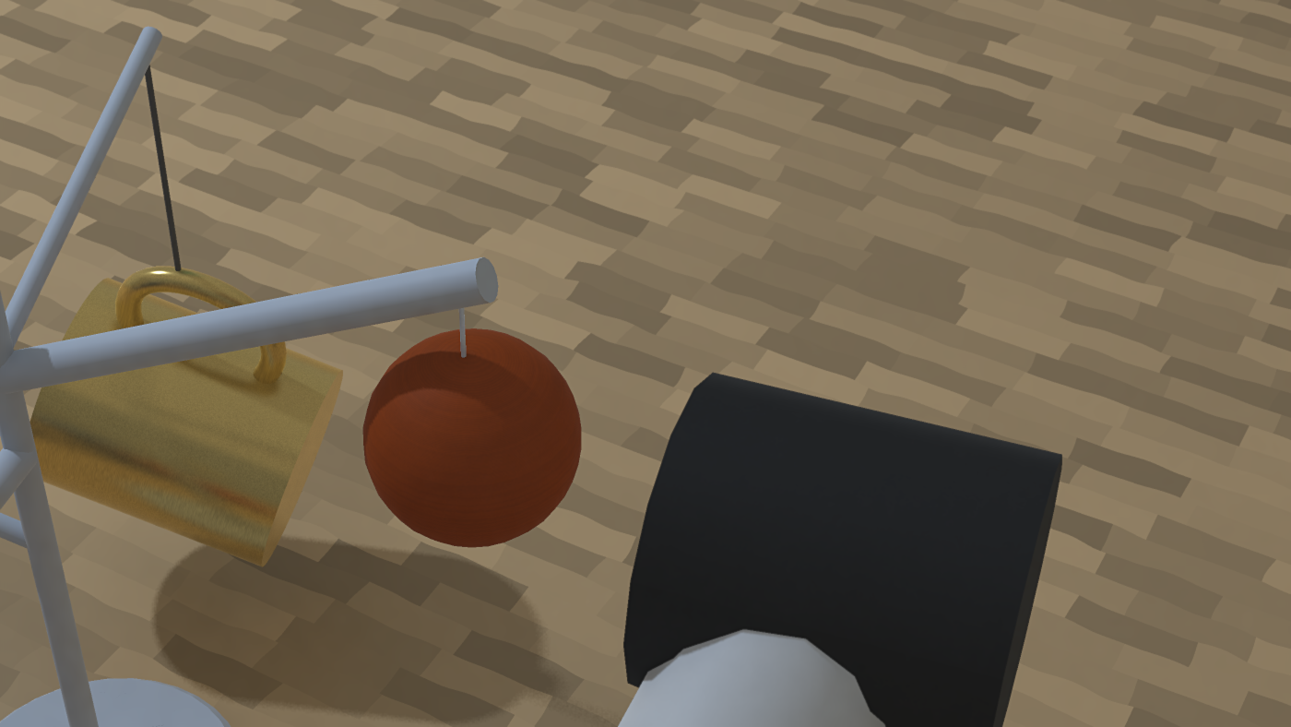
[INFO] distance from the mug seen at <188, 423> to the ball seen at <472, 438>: 23.7 cm
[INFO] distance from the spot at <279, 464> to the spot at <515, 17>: 51.8 cm
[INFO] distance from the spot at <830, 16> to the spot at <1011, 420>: 36.8 cm
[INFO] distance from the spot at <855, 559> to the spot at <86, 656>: 56.9 cm
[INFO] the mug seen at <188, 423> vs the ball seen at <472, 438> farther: the mug
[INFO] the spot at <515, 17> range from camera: 126.8 cm
